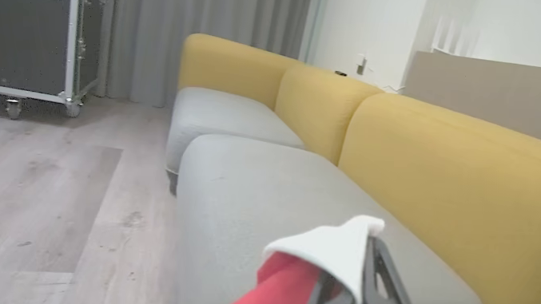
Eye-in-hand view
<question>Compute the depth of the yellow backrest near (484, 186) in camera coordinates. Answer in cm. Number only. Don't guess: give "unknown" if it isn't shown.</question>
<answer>85</answer>
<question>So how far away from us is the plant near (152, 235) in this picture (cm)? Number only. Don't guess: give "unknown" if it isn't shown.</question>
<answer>unknown</answer>
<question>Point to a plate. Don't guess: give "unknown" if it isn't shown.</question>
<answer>unknown</answer>
